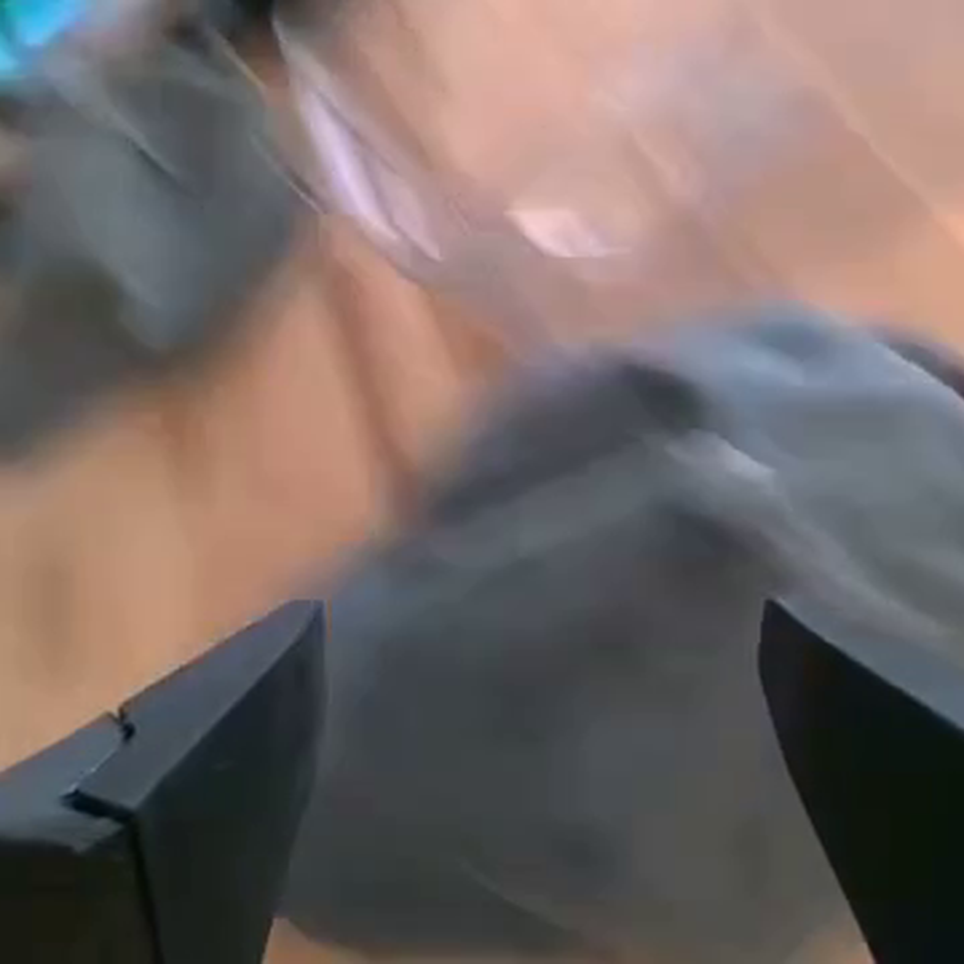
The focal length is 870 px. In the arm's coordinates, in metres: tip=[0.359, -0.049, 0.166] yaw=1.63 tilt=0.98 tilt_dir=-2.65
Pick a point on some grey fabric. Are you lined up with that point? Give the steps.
Grey fabric: pixel (737, 464)
Where the gripper would land if it went straight down: (740, 744)
Gap right in the image ≈ 0.012 m
Gap up in the image ≈ 0.051 m
Image right, in the arm's axes = (cos(yaw), sin(yaw)) = (cos(1.63), sin(1.63)) = (-0.059, 0.998)
Image up, in the arm's axes = (-sin(yaw), cos(yaw)) = (-0.998, -0.059)
Move = gap right * image right + gap up * image up = 0.012 * (-0.059, 0.998) + 0.051 * (-0.998, -0.059) = (-0.052, 0.009) m
Target = tip + move = (0.359, -0.049) + (-0.052, 0.009) = (0.307, -0.040) m
Length of the move = sqrt((-0.052)^2 + 0.009^2) = 0.053 m
Lined up (within 0.02 m)? 0.053 >= 0.02, so no
